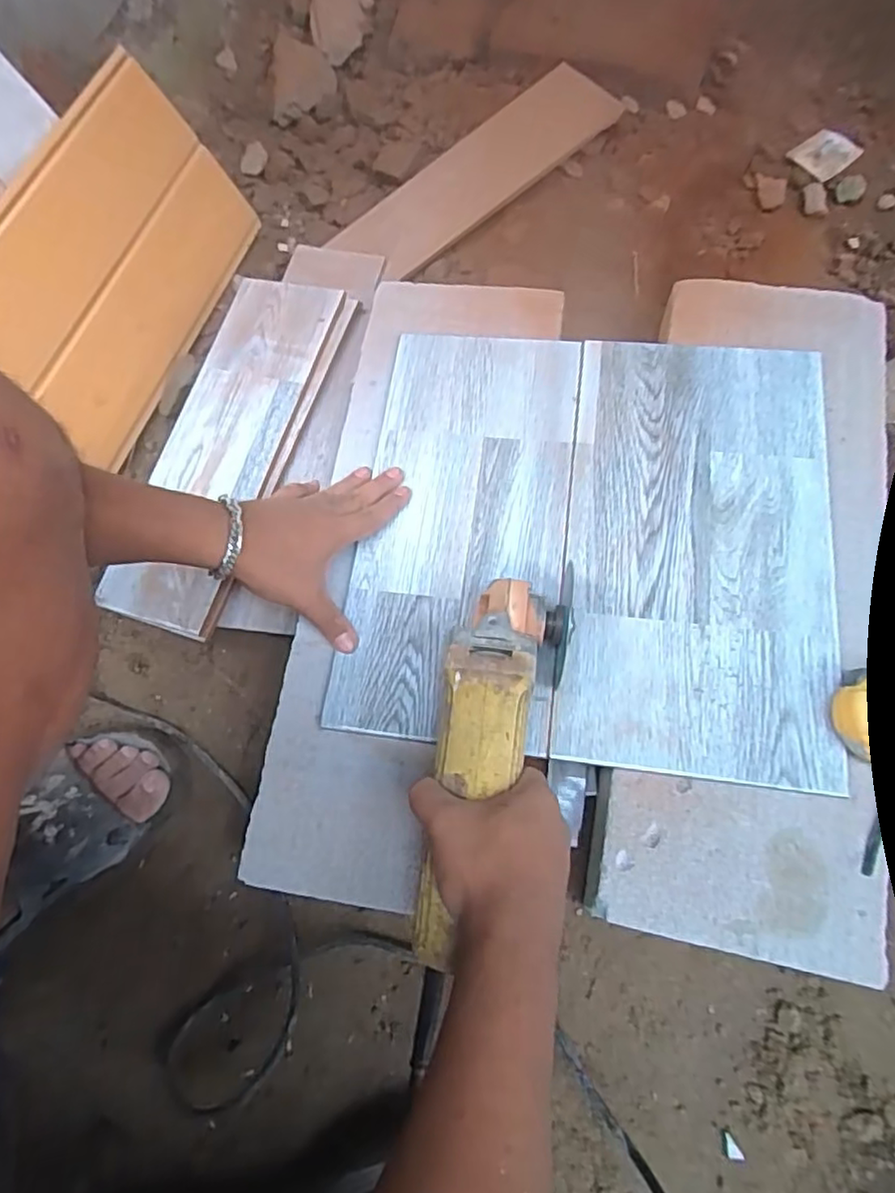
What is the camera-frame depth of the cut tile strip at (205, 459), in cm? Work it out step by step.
Opposite edges: (298, 284), (145, 625)
True size across the view ≈ 38.3 cm
Size in the image = √((298 - 145)² + (625 - 284)²) = 374 px
Focal length ≈ 650 px
Distance from the camera = focal length × true size / size in the image = 650 × 38.3 / 374 = 66.6 cm
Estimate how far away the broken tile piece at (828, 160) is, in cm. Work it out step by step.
Opposite edges: (785, 156), (863, 150)
True size across the view ≈ 9.5 cm
Size in the image = √((863 - 785)² + (156 - 150)²) = 78 px
Distance from the camera = focal length × true size / size in the image = 650 × 9.5 / 78 = 79.2 cm
